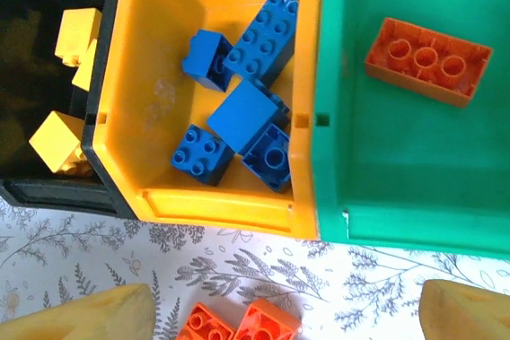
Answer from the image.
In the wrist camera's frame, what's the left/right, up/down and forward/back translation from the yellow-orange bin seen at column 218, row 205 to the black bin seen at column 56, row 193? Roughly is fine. 5 inches to the left, 0 inches up and 2 inches forward
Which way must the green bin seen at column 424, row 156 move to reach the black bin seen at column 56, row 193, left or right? left
